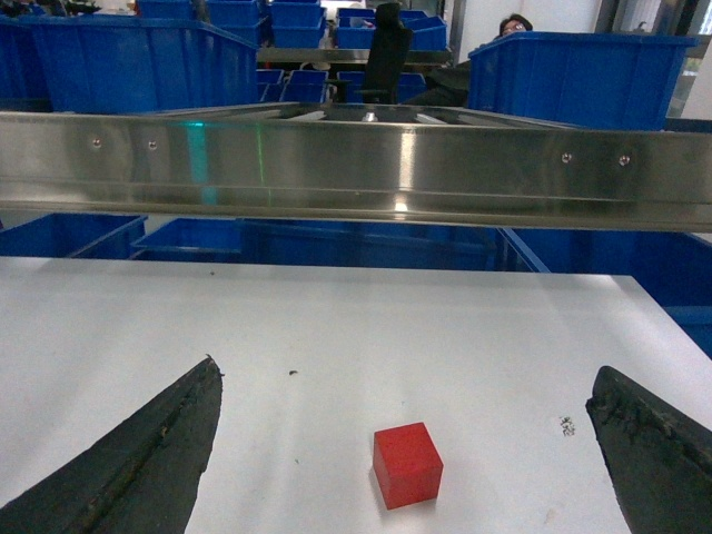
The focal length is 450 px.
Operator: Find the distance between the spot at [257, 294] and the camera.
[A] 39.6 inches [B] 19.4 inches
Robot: B
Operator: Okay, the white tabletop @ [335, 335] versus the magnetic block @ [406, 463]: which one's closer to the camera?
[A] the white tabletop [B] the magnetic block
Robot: B
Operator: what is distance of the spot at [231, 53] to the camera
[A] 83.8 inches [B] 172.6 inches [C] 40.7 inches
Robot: C
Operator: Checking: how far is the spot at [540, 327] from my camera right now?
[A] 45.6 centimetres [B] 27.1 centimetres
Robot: A
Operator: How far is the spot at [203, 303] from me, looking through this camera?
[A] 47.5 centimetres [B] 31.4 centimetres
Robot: A
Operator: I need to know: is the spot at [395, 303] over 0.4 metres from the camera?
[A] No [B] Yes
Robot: B
